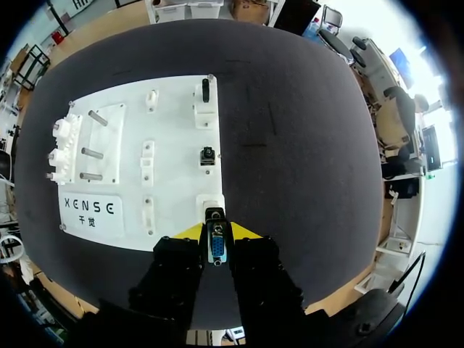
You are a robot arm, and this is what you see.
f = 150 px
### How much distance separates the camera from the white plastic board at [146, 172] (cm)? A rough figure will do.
18 centimetres

